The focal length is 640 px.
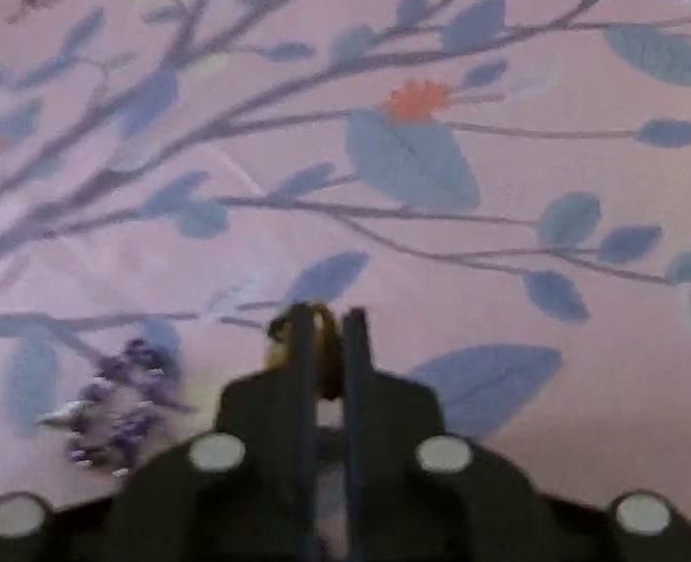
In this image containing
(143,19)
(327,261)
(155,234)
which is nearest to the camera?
(327,261)

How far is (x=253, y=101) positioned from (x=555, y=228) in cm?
14.3

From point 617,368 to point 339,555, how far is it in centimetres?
8.3

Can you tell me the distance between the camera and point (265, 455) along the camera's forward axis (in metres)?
0.091

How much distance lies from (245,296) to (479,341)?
74 millimetres

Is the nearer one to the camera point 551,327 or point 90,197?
point 551,327

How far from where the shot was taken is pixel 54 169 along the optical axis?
0.887ft

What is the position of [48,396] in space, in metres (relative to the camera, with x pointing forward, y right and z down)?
(0.194, -0.097, 0.041)

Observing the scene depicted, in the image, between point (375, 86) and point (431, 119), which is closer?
point (431, 119)

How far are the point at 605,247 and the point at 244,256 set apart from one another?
0.114 metres

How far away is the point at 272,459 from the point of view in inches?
3.55

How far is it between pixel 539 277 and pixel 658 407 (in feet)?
0.171

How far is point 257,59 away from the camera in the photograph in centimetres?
28.5

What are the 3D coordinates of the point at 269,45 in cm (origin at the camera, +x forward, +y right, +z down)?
(29.2, -3.6, -11.3)

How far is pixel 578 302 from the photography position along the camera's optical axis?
0.170 meters

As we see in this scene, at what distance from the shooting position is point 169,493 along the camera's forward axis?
78 mm

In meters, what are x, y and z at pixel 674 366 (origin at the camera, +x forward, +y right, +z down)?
(0.150, 0.085, 0.025)

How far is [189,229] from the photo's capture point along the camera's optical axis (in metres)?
0.225

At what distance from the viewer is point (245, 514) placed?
81 mm

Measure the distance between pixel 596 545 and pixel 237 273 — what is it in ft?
0.507

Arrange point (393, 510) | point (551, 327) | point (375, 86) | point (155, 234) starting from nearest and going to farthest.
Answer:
1. point (393, 510)
2. point (551, 327)
3. point (155, 234)
4. point (375, 86)

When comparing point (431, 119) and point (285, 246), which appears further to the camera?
point (431, 119)

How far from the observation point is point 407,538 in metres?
0.077
